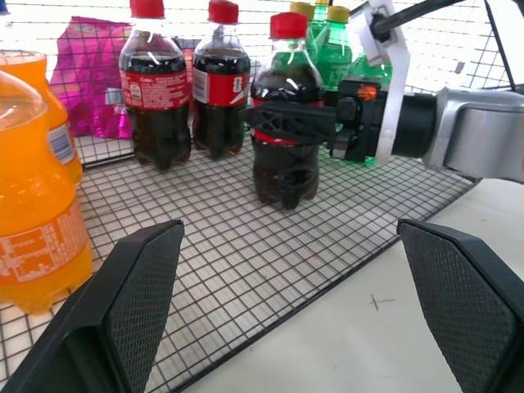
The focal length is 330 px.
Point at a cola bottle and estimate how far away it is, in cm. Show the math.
Position in the image: (221, 60)
Opposite edges: (192, 79), (248, 79)
Span in the image = 248 - 192 = 56 px
Physical span: about 5.5 cm
Distance from the camera = focal length * physical span / span in the image = 330 * 5.5 / 56 = 32.4 cm
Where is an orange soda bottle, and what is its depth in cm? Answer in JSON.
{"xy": [44, 239], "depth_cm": 17.0}
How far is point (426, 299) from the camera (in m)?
0.088
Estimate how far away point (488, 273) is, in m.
0.067
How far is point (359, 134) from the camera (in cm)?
22.9
